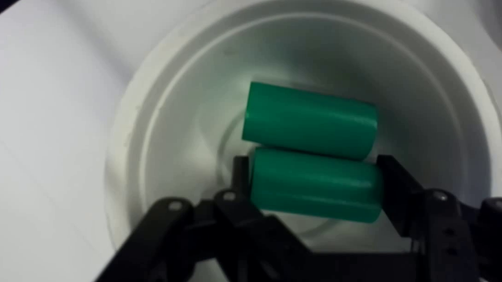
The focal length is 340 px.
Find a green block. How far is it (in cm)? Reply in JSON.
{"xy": [321, 190], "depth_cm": 15.3}
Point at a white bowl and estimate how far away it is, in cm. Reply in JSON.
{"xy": [173, 80], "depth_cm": 13.4}
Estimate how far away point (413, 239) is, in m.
0.13
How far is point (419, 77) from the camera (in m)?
0.14
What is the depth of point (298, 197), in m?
0.15
